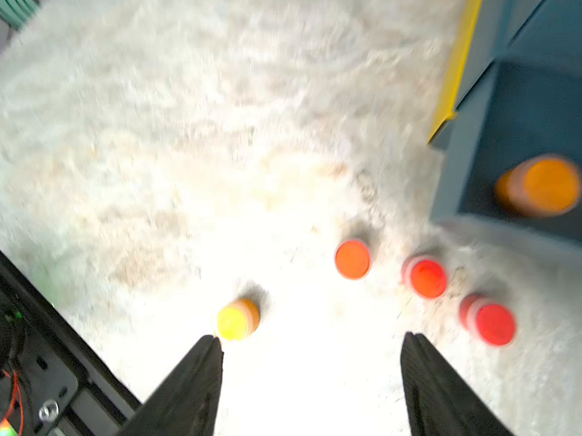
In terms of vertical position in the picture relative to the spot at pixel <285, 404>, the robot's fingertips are further up.
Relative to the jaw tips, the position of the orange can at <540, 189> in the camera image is higher.
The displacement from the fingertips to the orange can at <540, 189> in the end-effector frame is 133 millimeters to the right, 8 millimeters up and 89 millimeters forward.
